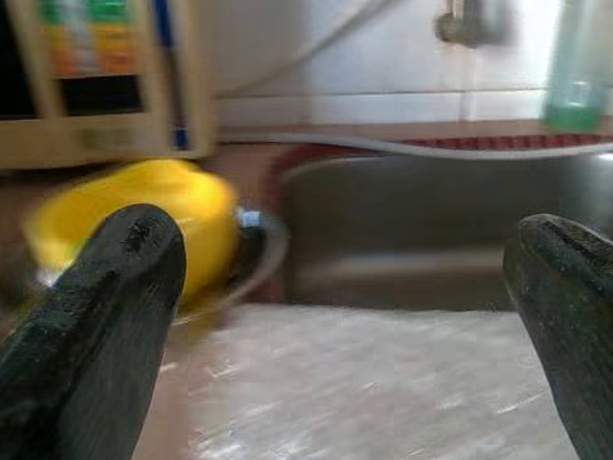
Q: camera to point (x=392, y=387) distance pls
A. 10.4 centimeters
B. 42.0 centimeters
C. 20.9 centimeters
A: C.
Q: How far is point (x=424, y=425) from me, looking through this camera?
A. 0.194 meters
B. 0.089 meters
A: A.
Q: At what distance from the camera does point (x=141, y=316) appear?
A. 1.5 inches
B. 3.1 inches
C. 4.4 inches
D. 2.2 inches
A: B.
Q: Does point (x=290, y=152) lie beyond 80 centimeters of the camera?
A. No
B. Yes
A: A.
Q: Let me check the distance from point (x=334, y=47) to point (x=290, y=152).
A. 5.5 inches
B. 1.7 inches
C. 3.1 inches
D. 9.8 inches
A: A.
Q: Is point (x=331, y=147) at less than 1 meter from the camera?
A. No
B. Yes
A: B.
